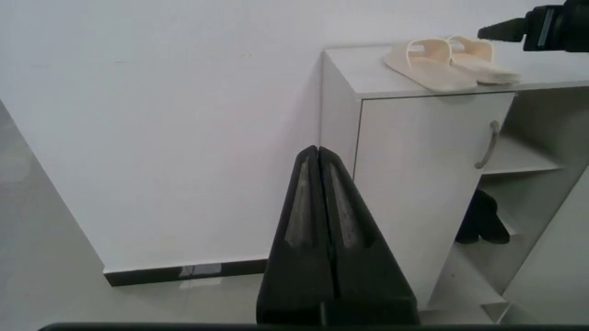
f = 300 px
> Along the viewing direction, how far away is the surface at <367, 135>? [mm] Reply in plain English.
The range from the camera to the surface at <367, 135> is 413 millimetres.
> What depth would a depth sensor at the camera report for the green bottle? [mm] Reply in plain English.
No green bottle in view, so I can't say.
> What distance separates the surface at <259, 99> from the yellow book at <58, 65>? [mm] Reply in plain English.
There isn't a yellow book in this view.
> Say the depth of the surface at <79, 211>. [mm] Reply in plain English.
The camera is separated from the surface at <79, 211> by 734 millimetres.
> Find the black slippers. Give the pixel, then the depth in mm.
<485, 221>, 661 millimetres
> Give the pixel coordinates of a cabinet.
<414, 175>
